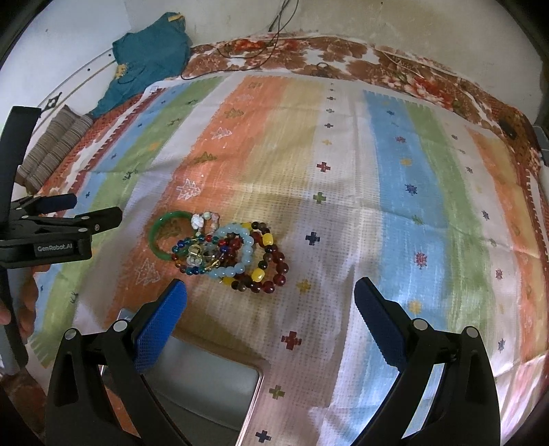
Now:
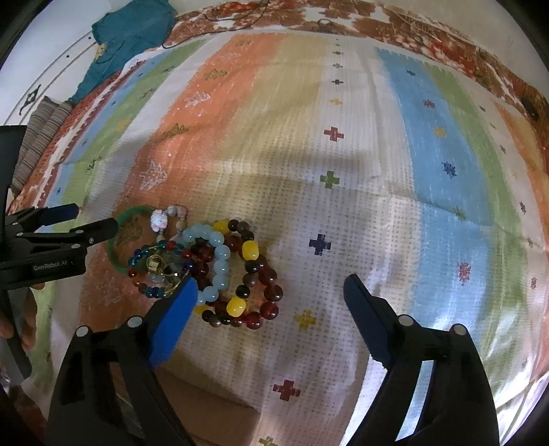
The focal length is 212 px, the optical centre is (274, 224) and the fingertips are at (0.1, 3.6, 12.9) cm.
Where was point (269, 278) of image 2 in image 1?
[279, 258]
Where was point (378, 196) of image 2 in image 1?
[353, 208]
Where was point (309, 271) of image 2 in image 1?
[306, 255]
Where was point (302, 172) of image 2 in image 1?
[301, 192]
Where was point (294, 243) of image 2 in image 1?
[295, 237]
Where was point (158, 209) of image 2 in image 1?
[196, 214]
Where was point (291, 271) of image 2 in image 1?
[294, 255]
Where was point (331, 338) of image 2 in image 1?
[322, 298]
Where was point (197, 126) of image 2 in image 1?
[223, 155]
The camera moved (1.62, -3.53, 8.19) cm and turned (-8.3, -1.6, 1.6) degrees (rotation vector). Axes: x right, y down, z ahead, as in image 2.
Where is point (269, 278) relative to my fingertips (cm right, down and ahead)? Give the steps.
Match in image 1: (279, 258)
Lens distortion: small
Corrected for the turn = (279, 258) rotated by (8.3, 1.6, -1.6) degrees = (285, 227)
Shift in y = 227 - 278 = -51 px
Pixels from centre = 227 - 224 = 3 px
Depth = (focal length * move down - pixels from centre * move ahead) / shift = (212 * (-3.53) - 3 * 8.19) / (-51) = (-748.36 - 24.57) / (-51) = -772.93 / (-51) = 15.2 cm
Right of the camera = (x - centre x) * depth / focal length = (269 - 274) * 15.2 / 212 = -0.4 cm
Down from the camera = (y - centre y) * depth / focal length = (278 - 224) * 15.2 / 212 = 3.9 cm
From the fingertips = (right, down, depth) - fingertips = (-0.4, 3.9, 15.2) - (0.1, 3.6, 12.9) = (-0.5, 0.3, 2.3) cm
Would the fingertips close on that exact spot? no
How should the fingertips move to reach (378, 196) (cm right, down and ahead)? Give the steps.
Match in image 1: (353, 208)
Lens distortion: small
Corrected for the turn = (353, 208) rotated by (8.3, 1.6, -1.6) degrees = (361, 174)
Shift in y = 174 - 196 = -22 px
Pixels from centre = 174 - 224 = -50 px
Depth = (focal length * move down - pixels from centre * move ahead) / shift = (212 * (-3.53) - (-50) * 8.19) / (-22) = (-748.36 - (-409.5)) / (-22) = -338.86 / (-22) = 15.4 cm
Right of the camera: about 8.4 cm
Down from the camera: about -2.3 cm
From the fingertips = (right, down, depth) - fingertips = (8.4, -2.3, 15.4) - (0.1, 3.6, 12.9) = (8.3, -5.9, 2.5) cm
Would the fingertips close on that exact spot? no
